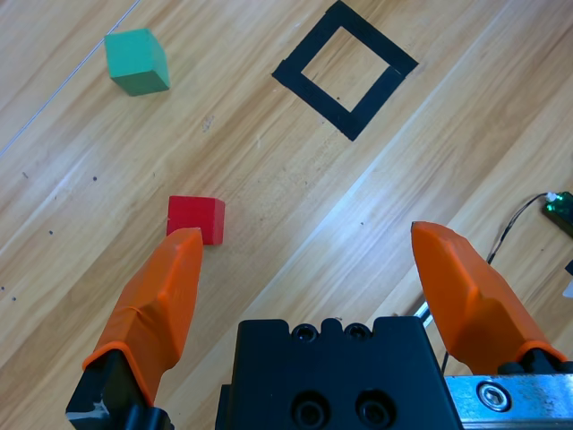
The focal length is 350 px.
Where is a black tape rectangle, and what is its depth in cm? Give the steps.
Pixel: (351, 123)
Endpoints: (306, 36), (384, 102)
Size in pixels = √((384 − 306)² + (102 − 36)²) = 102 px
True size ≈ 10.0 cm
Distance from the camera = focal length × true size ÷ size in pixels = 350 × 10.0 ÷ 102 = 34.3 cm
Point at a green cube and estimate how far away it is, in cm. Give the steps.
Pixel: (138, 69)
Endpoints: (109, 66), (165, 58)
Size in pixels = √((165 − 109)² + (66 − 58)²) = 57 px
True size ≈ 5.2 cm
Distance from the camera = focal length × true size ÷ size in pixels = 350 × 5.2 ÷ 57 = 31.9 cm
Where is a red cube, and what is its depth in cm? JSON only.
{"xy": [203, 212], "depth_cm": 28.5}
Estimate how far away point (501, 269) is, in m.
0.325
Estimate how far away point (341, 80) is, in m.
0.341
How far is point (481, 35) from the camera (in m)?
0.340
